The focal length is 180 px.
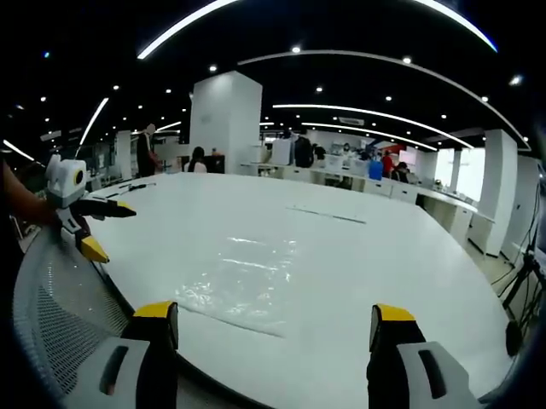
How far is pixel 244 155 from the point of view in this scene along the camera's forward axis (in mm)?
2931

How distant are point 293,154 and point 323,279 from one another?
7.989 feet

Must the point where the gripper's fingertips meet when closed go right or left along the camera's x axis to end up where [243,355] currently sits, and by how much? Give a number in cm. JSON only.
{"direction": "left", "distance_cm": 4.4}

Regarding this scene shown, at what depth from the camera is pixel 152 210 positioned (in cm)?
57.0

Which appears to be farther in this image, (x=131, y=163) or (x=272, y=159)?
(x=131, y=163)

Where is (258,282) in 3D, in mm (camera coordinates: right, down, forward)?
(-25, 104, 284)

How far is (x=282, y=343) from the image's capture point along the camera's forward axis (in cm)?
17.8

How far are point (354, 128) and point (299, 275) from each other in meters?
5.968

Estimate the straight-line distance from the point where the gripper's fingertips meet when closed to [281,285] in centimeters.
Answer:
16.4

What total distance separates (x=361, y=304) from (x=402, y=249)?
0.273 metres

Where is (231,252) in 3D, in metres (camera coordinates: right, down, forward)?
(-0.086, 0.070, 0.366)

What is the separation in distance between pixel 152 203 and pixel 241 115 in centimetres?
255.8

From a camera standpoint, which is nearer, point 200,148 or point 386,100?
point 200,148

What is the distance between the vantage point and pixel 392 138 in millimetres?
4595

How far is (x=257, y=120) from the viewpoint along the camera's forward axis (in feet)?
9.899

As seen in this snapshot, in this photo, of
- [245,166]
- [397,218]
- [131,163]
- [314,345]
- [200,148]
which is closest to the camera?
[314,345]

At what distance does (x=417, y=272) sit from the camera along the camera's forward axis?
297 mm

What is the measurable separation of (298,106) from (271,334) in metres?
5.049

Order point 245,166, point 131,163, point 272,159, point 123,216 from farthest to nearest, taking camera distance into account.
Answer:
point 131,163 > point 245,166 > point 272,159 > point 123,216

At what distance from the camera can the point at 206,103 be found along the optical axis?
243.3 centimetres

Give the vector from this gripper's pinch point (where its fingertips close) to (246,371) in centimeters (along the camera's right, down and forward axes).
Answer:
(-3.9, 10.6, 1.1)

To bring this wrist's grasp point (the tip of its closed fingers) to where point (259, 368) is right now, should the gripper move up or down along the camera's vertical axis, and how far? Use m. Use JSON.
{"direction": "down", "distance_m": 0.105}

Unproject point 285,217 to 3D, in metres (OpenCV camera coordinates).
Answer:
(0.039, -0.004, 0.568)

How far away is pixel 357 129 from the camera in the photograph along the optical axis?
15.706ft

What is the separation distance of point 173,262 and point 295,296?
23.9 centimetres

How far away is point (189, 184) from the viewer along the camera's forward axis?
104.0 cm

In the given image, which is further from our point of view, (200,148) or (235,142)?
(235,142)
